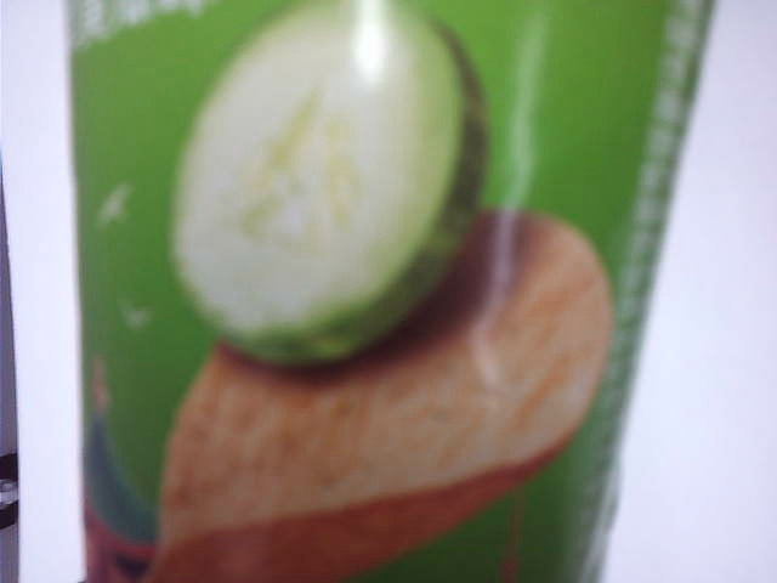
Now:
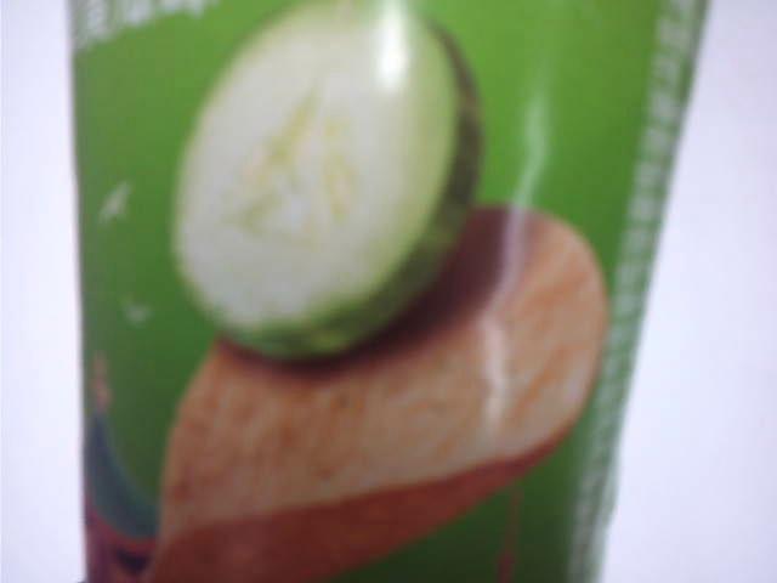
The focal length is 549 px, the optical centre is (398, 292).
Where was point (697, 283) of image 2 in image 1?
[728, 357]
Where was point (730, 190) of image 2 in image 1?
[751, 257]
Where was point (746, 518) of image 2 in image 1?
out of view
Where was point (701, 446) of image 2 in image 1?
[753, 527]
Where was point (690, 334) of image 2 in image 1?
[728, 411]
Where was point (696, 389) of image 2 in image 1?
[741, 468]
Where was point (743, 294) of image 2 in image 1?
out of view
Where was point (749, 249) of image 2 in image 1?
out of view
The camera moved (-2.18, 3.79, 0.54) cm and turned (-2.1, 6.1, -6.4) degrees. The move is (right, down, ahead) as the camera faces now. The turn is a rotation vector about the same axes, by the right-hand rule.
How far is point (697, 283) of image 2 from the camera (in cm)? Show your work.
Same point in image 1: (728, 357)
Lens distortion: small
With the camera's turn undone = (728, 357) rotated by (2.1, -6.1, 6.4) degrees = (644, 365)
Disparity in y = 365 − 283 = 82 px
Pixels from centre = 365 − 292 = 73 px
Depth = (focal length × move down − pixels from centre × move ahead) ÷ disparity = (549 × 3.79 − 73 × 0.54) ÷ 82 = (2080.71 − 39.42) ÷ 82 = 2041.29 ÷ 82 = 24.9 cm
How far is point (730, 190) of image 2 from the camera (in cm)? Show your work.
Same point in image 1: (751, 257)
Lens distortion: small
With the camera's turn undone = (751, 257) rotated by (2.1, -6.1, 6.4) degrees = (677, 274)
Disparity in y = 274 − 190 = 84 px
Pixels from centre = 274 − 292 = -18 px
Depth = (focal length × move down − pixels from centre × move ahead) ÷ disparity = (549 × 3.79 − (-18) × 0.54) ÷ 84 = (2080.71 − (-9.72)) ÷ 84 = 2090.43 ÷ 84 = 24.9 cm
